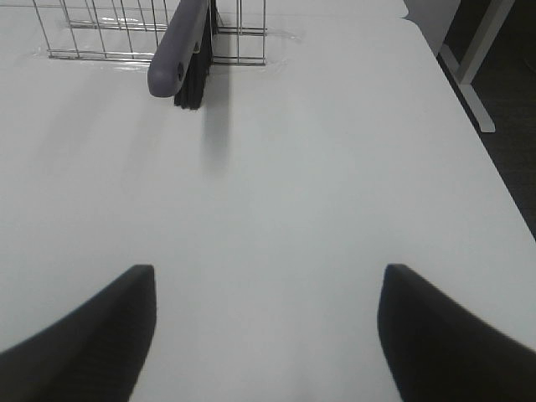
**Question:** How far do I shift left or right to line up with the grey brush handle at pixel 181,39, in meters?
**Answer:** Left by 0.075 m

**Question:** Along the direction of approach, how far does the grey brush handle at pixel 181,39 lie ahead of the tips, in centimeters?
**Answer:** About 31.9 cm

